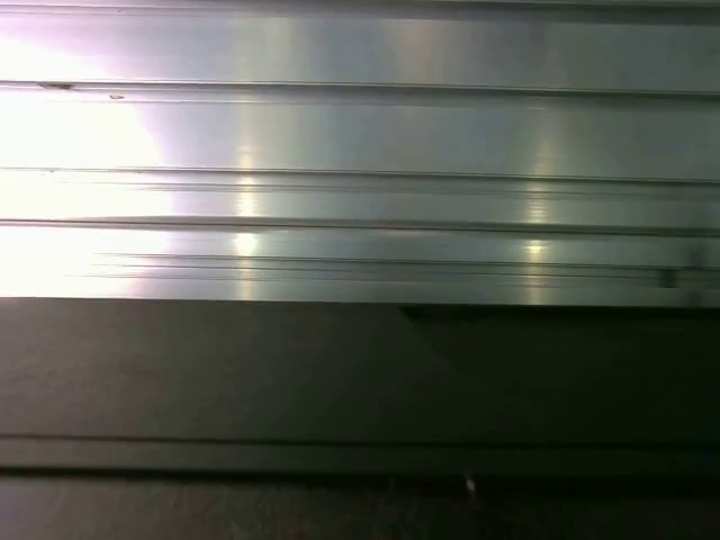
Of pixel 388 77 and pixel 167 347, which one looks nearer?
pixel 167 347

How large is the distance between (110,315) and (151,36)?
129 mm

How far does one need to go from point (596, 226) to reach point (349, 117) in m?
0.127

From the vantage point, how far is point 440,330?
194 millimetres

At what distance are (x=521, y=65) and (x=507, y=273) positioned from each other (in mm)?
97

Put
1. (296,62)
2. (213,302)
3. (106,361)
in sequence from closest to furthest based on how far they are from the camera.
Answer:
(106,361) → (296,62) → (213,302)

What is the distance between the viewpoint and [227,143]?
0.213 m

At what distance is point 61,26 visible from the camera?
20.5cm

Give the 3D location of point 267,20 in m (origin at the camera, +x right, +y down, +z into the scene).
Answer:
(-0.043, -0.118, 0.203)

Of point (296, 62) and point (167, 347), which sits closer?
point (167, 347)

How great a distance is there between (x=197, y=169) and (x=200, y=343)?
0.295 feet

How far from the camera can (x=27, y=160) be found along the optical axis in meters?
0.216

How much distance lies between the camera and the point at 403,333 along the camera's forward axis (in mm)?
189

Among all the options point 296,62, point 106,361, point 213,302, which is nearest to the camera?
point 106,361

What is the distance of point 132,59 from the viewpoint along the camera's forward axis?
8.08 inches

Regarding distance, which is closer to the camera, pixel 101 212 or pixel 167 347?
pixel 167 347

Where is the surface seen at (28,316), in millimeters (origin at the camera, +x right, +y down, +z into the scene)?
(-143, 18, 190)

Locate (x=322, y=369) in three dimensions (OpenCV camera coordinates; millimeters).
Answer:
(-14, 35, 165)

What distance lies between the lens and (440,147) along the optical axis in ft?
0.702

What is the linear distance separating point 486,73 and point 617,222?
0.327ft

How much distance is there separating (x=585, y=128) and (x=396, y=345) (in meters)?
0.140

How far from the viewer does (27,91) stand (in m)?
0.210

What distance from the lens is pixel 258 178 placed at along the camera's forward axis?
0.218 meters
